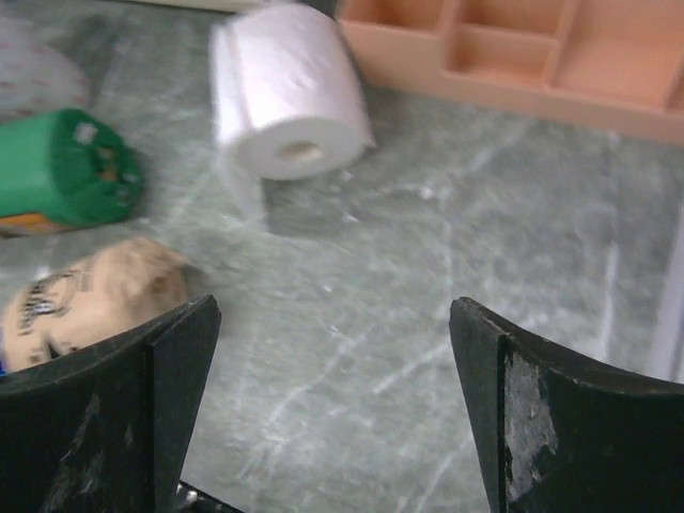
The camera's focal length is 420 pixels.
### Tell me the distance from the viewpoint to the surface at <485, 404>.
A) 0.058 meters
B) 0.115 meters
B) 0.115 meters

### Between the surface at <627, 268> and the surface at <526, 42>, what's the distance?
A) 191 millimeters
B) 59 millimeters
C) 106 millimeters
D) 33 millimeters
A) 191 millimeters

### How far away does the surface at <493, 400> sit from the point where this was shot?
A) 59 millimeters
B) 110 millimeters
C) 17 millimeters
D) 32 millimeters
B) 110 millimeters

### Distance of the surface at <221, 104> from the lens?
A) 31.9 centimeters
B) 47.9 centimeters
A) 31.9 centimeters

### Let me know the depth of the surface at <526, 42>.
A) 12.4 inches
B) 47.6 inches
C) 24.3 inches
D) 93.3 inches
A) 12.4 inches

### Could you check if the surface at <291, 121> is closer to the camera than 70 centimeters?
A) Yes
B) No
A) Yes

